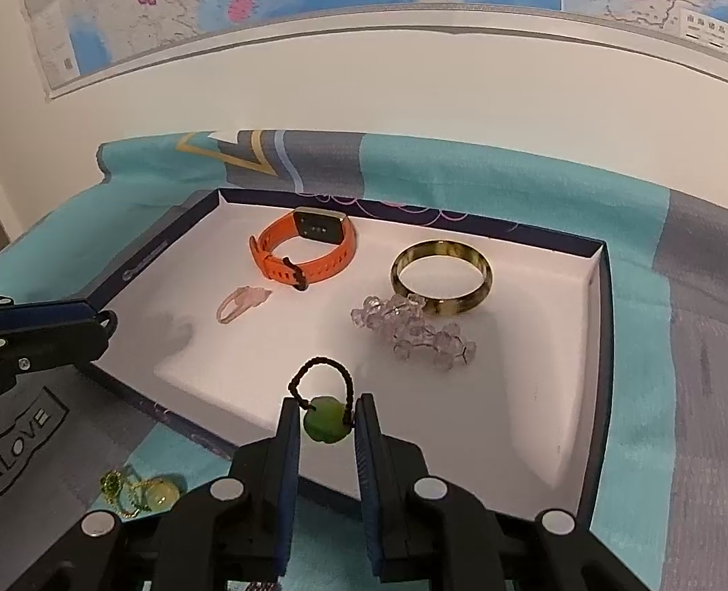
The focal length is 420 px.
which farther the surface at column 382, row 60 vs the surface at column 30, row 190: the surface at column 30, row 190
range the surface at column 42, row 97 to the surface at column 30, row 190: 16.1 in
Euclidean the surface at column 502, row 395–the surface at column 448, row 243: 4.4 in
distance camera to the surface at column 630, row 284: 9.1 in
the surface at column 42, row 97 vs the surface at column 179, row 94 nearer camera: the surface at column 179, row 94
